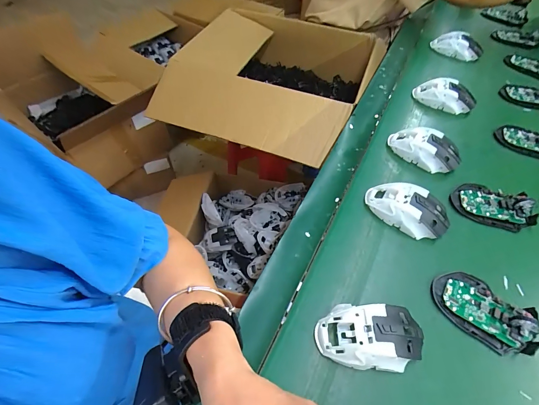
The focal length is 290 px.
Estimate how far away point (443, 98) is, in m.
0.564
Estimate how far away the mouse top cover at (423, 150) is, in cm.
49.3
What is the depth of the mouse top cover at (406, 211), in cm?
42.2
